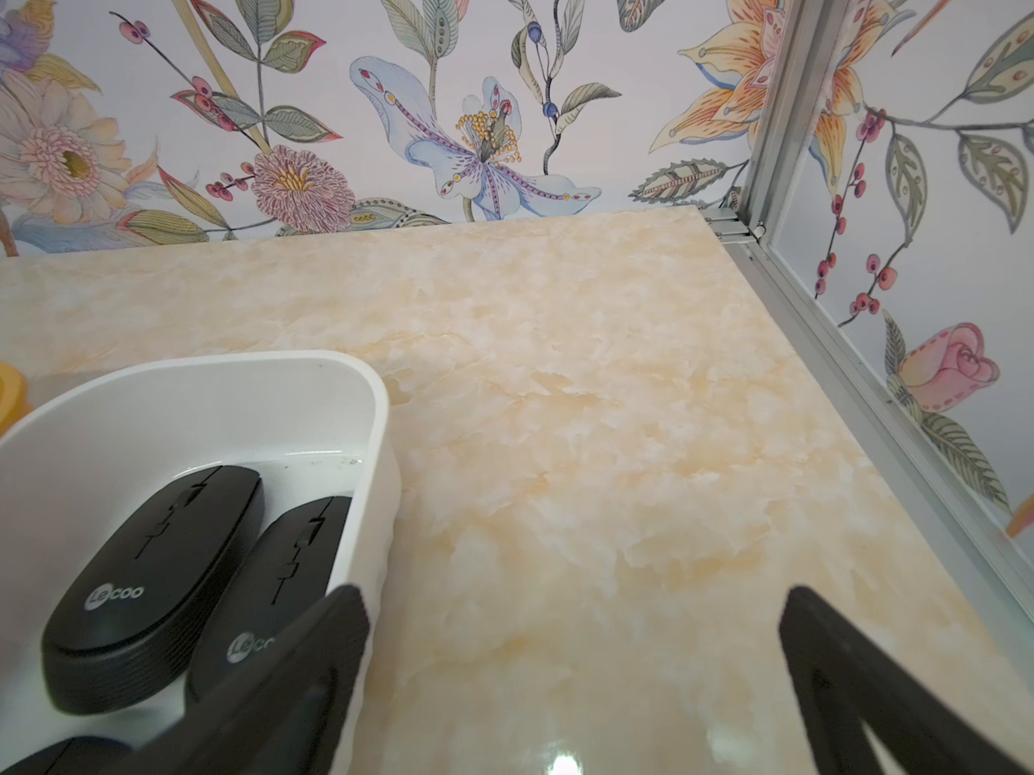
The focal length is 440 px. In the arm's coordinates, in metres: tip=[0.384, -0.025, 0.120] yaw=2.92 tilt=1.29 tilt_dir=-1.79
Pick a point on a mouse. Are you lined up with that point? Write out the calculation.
Mouse: at (129, 616)
Where the gripper would land if lowered vertically: (579, 735)
Gap right in the picture ≈ -0.171 m
Gap up in the picture ≈ 0.026 m
Picture right, in the arm's axes = (cos(yaw), sin(yaw)) = (cos(2.92), sin(2.92)) = (-0.976, 0.220)
Picture up, in the arm's axes = (-sin(yaw), cos(yaw)) = (-0.220, -0.976)
Move = gap right * picture right + gap up * picture up = -0.171 * (-0.976, 0.220) + 0.026 * (-0.220, -0.976) = (0.161, -0.063) m
New position = tip + move = (0.384, -0.025) + (0.161, -0.063) = (0.545, -0.088) m
Length of the move = sqrt(0.161^2 + (-0.063)^2) = 0.173 m
Lined up (within 0.02 m)? 0.173 >= 0.02, so no
